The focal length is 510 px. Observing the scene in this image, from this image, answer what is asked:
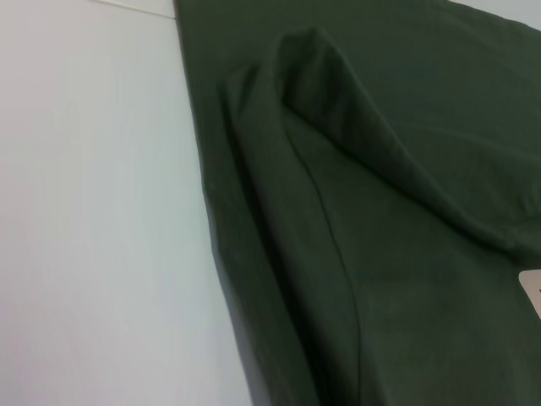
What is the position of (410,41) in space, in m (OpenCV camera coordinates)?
(0.116, -0.131, 0.414)

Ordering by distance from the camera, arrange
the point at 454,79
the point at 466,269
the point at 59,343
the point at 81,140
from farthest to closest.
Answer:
the point at 454,79, the point at 466,269, the point at 81,140, the point at 59,343

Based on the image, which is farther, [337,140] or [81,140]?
[337,140]

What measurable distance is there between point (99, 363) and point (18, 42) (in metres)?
0.16

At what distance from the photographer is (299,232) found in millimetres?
256

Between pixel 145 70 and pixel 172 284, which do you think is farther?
pixel 145 70

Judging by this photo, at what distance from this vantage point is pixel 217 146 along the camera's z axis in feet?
0.86

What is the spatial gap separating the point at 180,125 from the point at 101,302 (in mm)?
104

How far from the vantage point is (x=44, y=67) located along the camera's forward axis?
24.7 centimetres

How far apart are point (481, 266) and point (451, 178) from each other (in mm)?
64

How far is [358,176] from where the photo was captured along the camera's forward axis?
300 mm

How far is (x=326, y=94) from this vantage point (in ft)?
0.99

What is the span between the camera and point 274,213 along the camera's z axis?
0.25m

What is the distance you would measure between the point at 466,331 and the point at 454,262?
0.04m

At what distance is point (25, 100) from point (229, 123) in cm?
9.8

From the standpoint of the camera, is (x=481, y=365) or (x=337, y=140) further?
(x=337, y=140)

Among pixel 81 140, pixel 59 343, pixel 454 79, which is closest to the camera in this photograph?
pixel 59 343

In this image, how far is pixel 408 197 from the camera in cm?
30.6

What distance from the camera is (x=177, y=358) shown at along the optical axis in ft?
0.64

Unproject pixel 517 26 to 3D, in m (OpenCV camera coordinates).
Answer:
(0.256, -0.182, 0.527)

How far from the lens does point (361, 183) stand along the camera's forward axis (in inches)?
11.71

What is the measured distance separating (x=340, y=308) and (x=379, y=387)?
3.9 centimetres

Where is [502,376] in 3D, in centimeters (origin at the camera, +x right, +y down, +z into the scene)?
(11.7, 8.4, 25.6)
